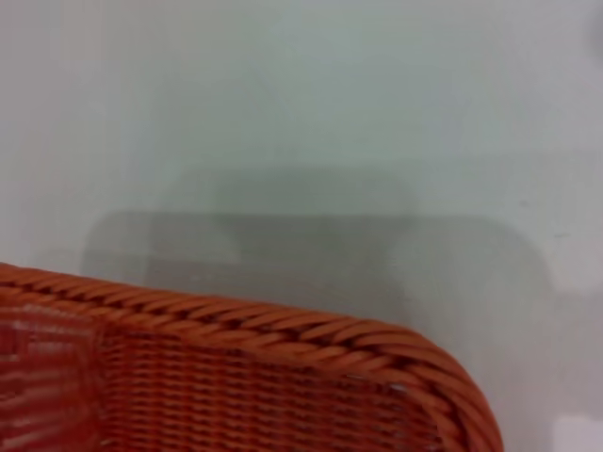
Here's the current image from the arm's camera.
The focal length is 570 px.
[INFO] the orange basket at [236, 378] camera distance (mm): 287
